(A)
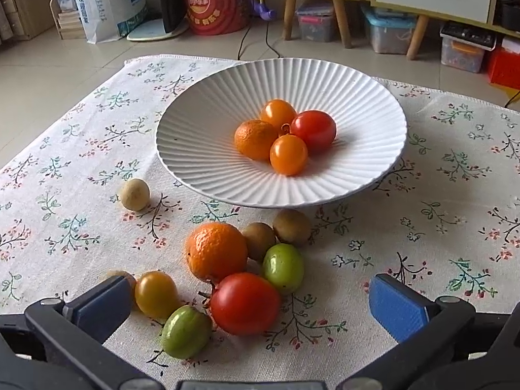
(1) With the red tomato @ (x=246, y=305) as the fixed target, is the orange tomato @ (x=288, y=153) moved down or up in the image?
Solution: down
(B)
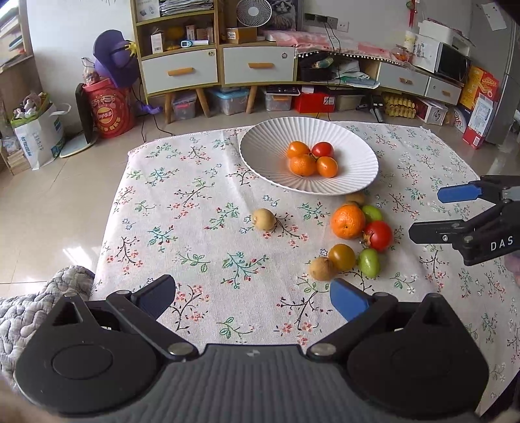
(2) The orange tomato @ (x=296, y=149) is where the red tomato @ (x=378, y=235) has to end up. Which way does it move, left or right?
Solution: left
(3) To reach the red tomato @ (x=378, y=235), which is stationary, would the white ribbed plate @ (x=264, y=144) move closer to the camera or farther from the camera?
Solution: closer
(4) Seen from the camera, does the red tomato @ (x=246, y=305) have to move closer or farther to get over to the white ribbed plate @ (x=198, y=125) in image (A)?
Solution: farther
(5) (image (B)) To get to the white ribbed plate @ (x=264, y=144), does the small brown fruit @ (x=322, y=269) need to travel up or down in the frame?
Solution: up
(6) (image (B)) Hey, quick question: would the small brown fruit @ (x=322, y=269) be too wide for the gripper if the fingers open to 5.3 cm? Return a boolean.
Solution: False
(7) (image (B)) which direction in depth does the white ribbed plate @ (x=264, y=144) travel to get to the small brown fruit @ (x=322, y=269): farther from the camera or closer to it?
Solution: closer
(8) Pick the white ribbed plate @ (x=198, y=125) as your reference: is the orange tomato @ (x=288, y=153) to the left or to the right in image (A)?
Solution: right
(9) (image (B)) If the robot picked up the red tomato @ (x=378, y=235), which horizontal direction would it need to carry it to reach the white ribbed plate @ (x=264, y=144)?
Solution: left
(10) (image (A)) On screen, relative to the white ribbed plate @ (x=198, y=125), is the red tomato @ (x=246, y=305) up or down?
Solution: down
